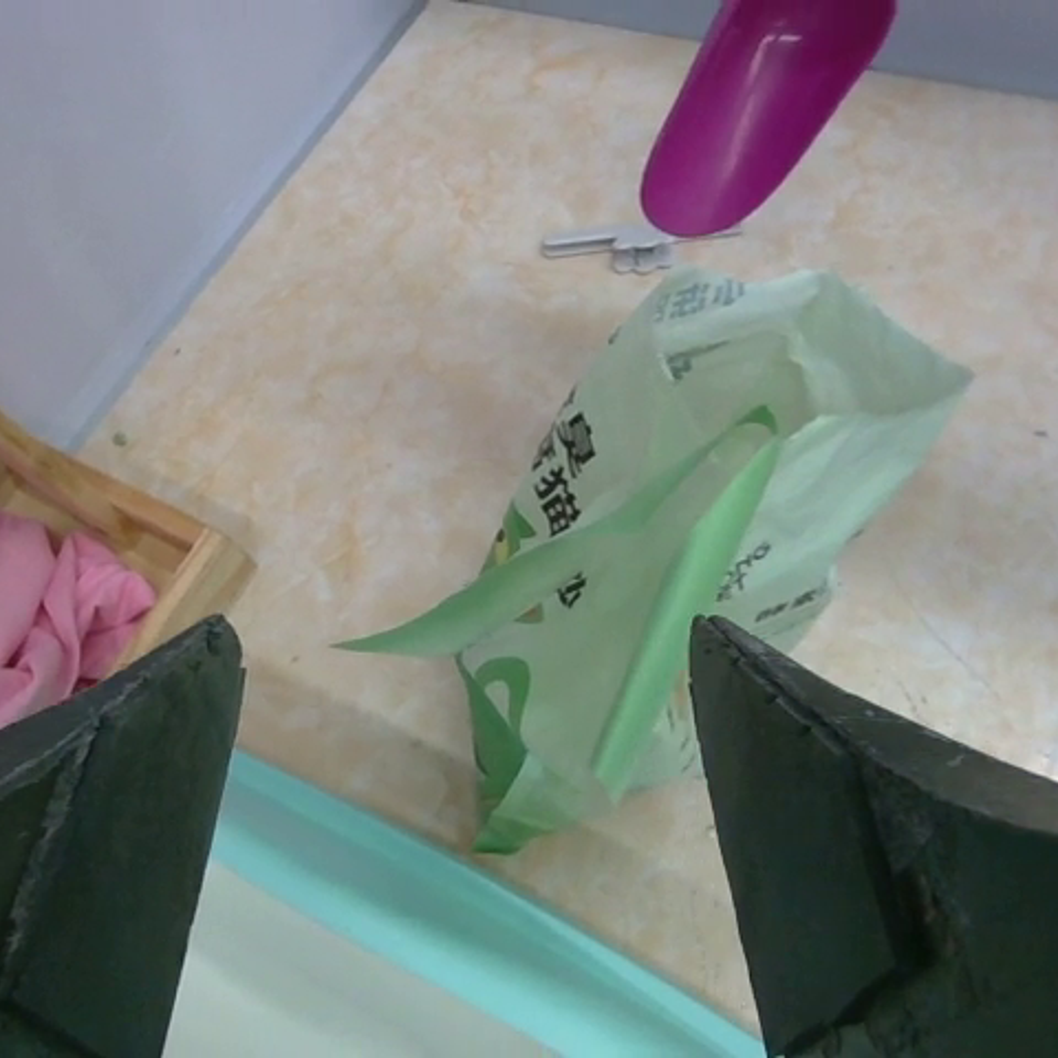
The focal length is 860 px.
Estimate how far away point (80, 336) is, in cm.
68.2
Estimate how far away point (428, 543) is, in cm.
57.6
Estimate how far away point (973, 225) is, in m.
0.59
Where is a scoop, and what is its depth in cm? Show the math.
Pixel: (774, 67)
Opposite edges: (696, 61), (811, 138)
Span in the image = √((811 - 696)² + (138 - 61)²) = 138 px
True span ≈ 5.3 cm
Distance from the camera = focal length × true span / span in the image = 860 × 5.3 / 138 = 33.0 cm
